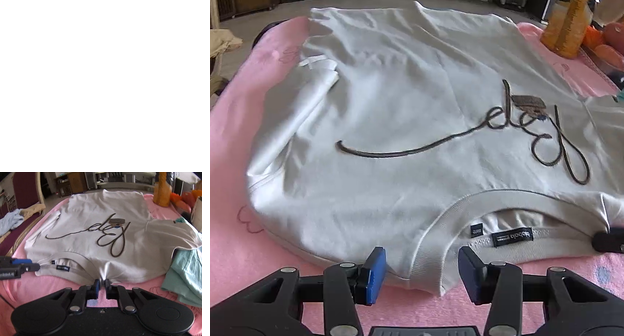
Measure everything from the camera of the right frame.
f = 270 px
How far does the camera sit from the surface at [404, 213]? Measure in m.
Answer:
The depth is 0.195 m.
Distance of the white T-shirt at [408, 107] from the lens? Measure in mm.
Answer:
277 mm, roughly.
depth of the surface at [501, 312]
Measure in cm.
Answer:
6.6 cm or so.
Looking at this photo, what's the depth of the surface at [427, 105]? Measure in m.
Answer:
Roughly 0.282 m.
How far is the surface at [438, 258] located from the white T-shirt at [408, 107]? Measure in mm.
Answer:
~170 mm
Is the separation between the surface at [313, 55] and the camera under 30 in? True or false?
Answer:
true
